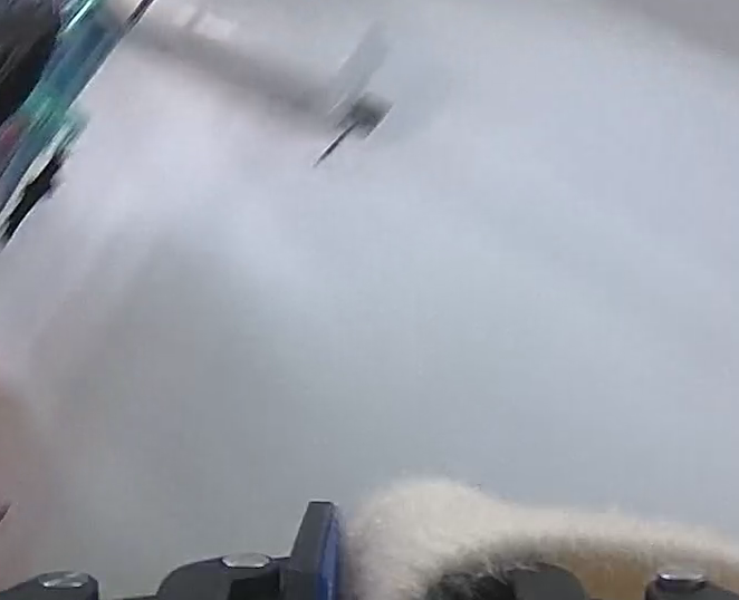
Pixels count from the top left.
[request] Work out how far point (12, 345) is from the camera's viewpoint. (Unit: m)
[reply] 2.22 m
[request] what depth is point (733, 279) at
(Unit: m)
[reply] 1.99 m
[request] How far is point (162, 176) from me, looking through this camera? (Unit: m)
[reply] 2.28 m
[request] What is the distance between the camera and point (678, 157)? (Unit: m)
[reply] 2.09 m
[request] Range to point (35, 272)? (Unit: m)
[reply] 2.27 m
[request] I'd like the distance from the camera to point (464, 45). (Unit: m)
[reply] 2.26 m
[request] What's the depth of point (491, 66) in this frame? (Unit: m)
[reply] 2.23 m
